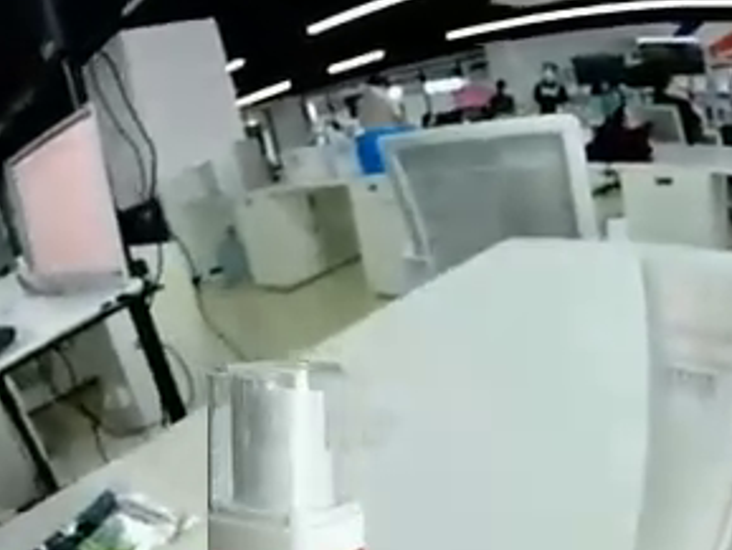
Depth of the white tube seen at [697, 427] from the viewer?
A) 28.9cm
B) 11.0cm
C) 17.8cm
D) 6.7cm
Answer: C)
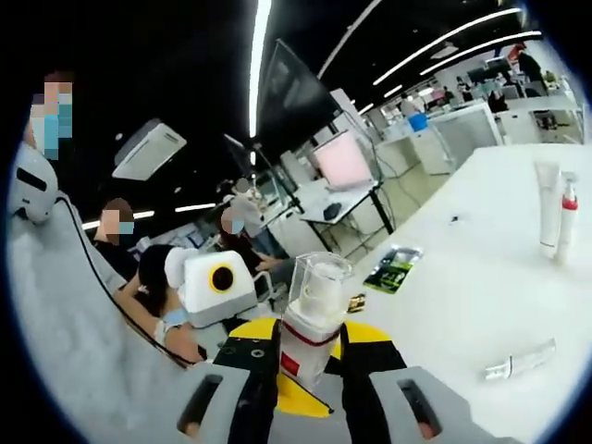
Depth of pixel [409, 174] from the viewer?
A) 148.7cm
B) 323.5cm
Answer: B)
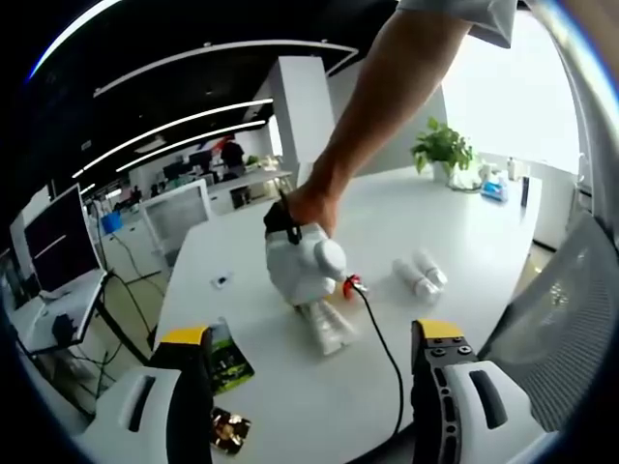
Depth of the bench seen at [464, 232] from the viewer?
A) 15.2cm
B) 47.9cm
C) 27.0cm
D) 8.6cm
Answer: B)
